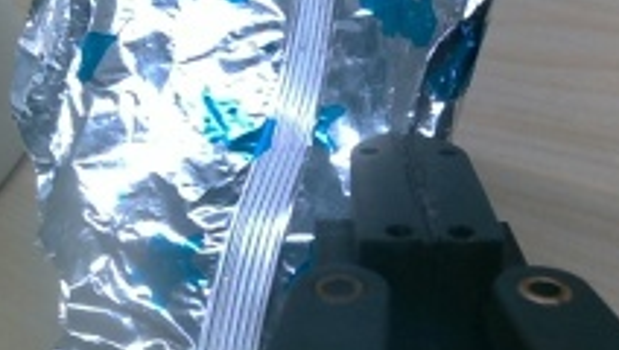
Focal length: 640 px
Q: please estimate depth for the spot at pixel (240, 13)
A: That's 13.7 cm.
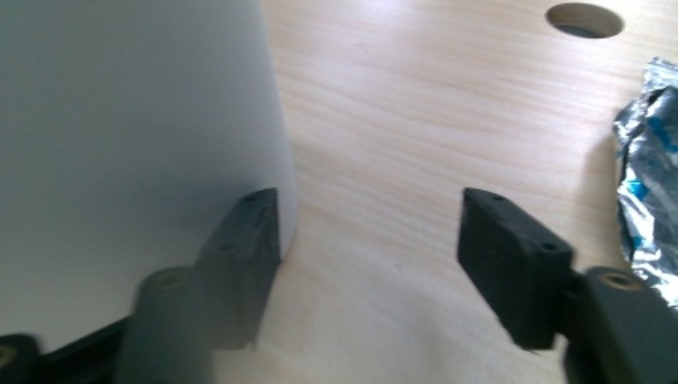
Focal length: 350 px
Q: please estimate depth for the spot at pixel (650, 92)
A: That's 17.6 cm.
